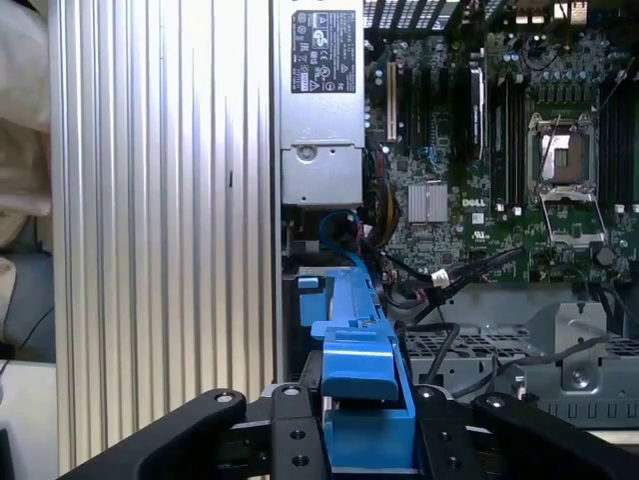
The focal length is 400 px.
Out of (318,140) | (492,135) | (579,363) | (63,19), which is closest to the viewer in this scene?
(318,140)

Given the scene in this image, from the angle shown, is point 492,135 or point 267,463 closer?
point 267,463

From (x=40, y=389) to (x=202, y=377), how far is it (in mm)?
317

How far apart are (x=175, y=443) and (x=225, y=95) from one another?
450 millimetres

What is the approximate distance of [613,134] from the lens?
43.9 cm

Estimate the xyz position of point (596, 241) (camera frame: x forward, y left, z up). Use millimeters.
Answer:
(446, -316, 3)

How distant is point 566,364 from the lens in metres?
0.37

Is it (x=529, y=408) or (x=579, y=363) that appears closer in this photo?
(x=529, y=408)

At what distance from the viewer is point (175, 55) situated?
1.538 feet

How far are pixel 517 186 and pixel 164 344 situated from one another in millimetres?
453

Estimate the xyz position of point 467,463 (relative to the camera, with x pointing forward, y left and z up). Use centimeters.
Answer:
(8.3, -3.1, -4.7)

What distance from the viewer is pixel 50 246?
735 millimetres

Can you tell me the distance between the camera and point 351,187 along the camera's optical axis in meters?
0.31

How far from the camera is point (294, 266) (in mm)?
346

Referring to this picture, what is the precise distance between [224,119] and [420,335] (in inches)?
13.58

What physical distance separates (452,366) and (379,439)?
303mm

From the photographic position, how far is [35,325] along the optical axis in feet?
2.38

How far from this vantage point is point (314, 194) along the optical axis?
1.008 ft

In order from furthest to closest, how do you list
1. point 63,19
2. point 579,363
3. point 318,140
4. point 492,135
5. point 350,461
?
point 63,19 > point 492,135 > point 579,363 > point 318,140 > point 350,461

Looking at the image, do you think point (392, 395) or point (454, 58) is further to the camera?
point (454, 58)

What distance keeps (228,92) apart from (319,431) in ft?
1.49

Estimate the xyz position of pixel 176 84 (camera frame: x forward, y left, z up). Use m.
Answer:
(0.470, 0.173, 0.191)

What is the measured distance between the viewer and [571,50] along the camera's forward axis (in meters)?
0.44
